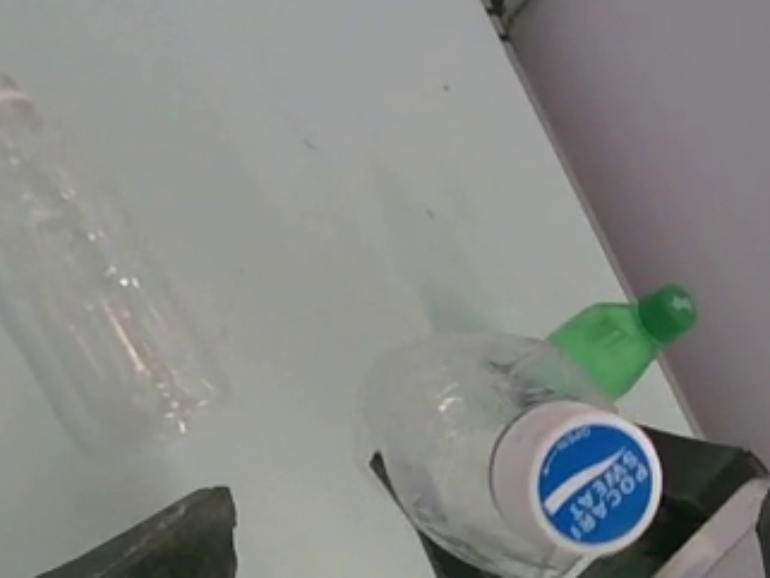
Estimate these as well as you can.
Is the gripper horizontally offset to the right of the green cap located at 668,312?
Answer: no
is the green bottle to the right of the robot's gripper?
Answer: yes
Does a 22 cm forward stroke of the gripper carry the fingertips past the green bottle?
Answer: no
